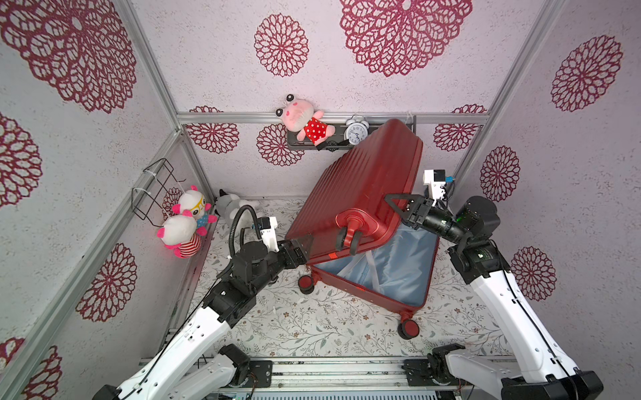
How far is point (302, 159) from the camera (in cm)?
111.6
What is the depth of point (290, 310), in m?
0.88
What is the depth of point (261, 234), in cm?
60.4
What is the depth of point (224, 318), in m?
0.47
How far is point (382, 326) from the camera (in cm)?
85.0
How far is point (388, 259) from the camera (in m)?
0.99
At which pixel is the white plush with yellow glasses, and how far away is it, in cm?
(191, 203), 95.2 cm
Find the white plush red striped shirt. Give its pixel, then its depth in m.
(177, 232), 0.867 m
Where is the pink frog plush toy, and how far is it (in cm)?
(301, 118), 84.9 cm
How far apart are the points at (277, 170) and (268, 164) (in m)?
0.05
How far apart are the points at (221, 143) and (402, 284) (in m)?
0.93
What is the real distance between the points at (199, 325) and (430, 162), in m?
1.08
